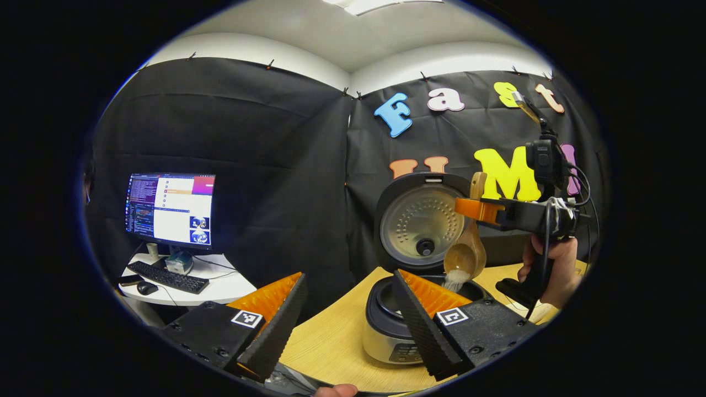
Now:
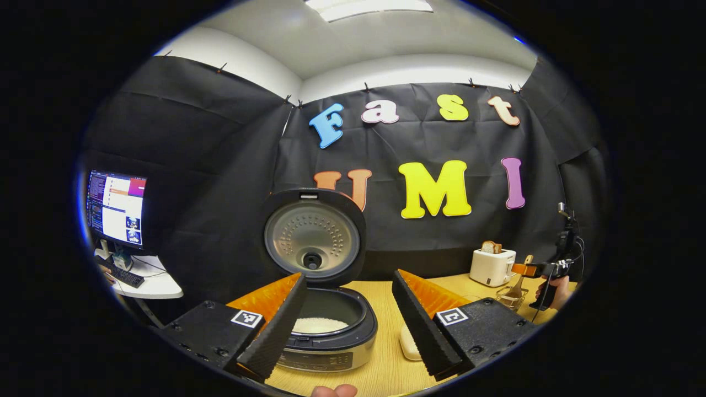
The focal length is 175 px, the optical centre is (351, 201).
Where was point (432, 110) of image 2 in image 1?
[493, 97]
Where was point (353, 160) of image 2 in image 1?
[427, 148]
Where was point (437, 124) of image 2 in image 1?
[500, 111]
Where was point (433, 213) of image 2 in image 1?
[509, 198]
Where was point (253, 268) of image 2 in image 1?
[328, 262]
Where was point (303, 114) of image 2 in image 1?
[365, 105]
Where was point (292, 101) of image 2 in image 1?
[350, 93]
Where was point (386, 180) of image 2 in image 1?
[463, 166]
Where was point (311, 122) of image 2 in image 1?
[376, 112]
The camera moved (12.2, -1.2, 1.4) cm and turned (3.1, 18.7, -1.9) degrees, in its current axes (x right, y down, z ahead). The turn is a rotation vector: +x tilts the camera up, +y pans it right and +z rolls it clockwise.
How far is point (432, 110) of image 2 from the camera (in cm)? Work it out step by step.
In image 1: (493, 97)
Lens distortion: too large to triangulate
Depth by eye: about 76.9 cm
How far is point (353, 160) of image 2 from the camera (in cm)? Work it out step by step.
In image 1: (427, 148)
Lens distortion: too large to triangulate
Depth by eye: about 93.1 cm
